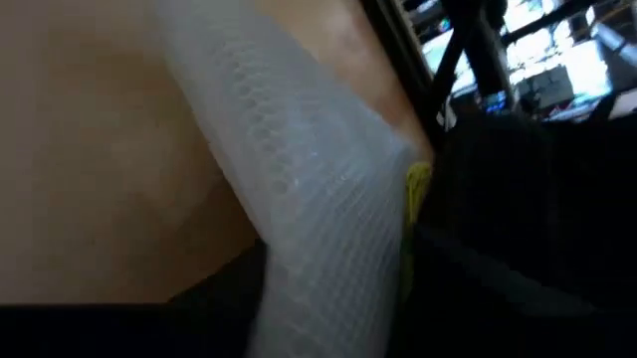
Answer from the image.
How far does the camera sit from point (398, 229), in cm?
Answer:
12.9 cm
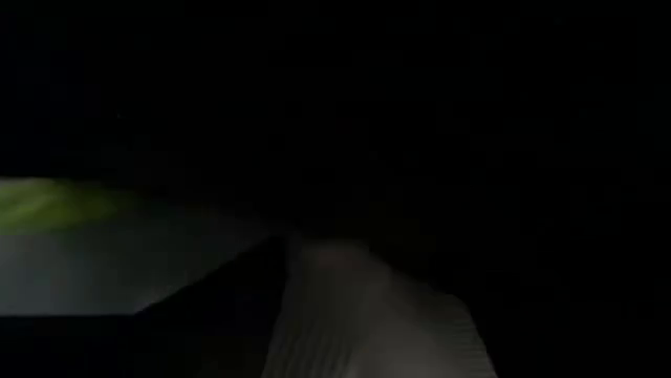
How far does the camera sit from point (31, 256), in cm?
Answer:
15.9 cm
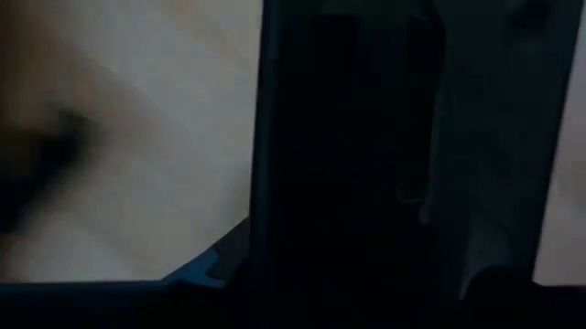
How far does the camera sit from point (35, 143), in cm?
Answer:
16.5 cm
